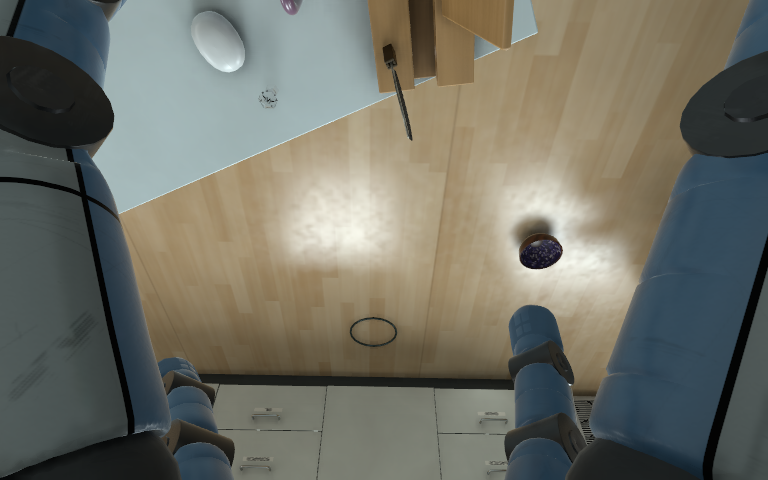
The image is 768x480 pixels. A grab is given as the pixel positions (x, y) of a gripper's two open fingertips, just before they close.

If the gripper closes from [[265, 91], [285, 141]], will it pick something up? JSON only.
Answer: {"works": false, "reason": "finger_hits_object"}

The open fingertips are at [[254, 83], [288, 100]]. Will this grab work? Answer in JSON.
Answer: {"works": true}

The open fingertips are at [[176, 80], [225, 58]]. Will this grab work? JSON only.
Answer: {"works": false, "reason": "finger_hits_object"}

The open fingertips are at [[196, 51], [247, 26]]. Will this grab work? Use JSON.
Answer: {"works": true}

